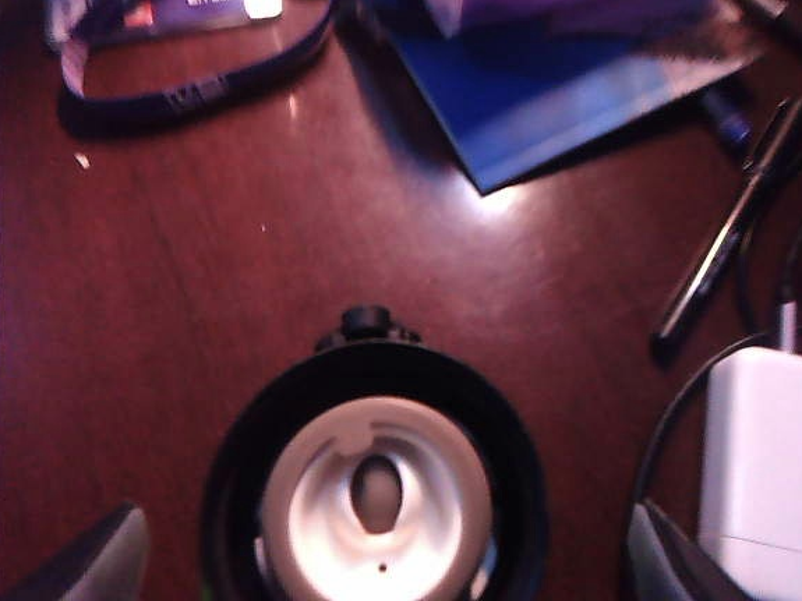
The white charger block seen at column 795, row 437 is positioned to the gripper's right.
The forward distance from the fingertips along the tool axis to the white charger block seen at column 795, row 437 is 0.08 m.
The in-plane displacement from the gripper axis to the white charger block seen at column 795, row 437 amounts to 0.12 m to the right and 0.07 m down.
